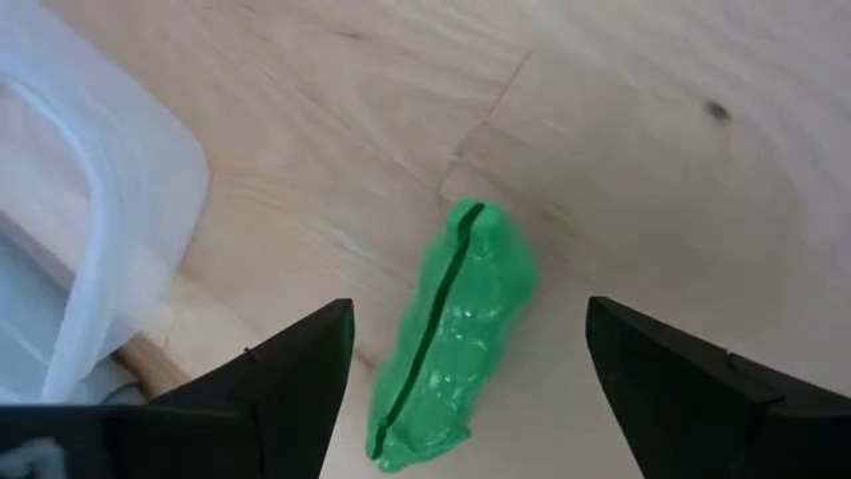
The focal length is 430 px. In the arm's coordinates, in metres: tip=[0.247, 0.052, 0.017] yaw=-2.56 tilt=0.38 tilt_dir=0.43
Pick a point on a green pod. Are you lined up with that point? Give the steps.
Green pod: pixel (458, 331)
Going straight down, the gripper lands at: (469, 315)
Offset right in the picture ≈ -0.002 m
Offset up in the picture ≈ -0.006 m
Picture right, in the arm's axes = (cos(yaw), sin(yaw)) = (cos(-2.56), sin(-2.56)) = (-0.836, -0.549)
Picture up, in the arm's axes = (-sin(yaw), cos(yaw)) = (0.549, -0.836)
Move = offset right · picture right + offset up · picture up = -0.002 · (-0.836, -0.549) + (-0.006) · (0.549, -0.836) = (-0.002, 0.006) m
Goal = tip + move = (0.247, 0.052) + (-0.002, 0.006) = (0.245, 0.058) m
Length of the move = √((-0.002)² + 0.006²) = 0.006 m
Lined up (within 0.02 m)? 0.006 < 0.02, so yes
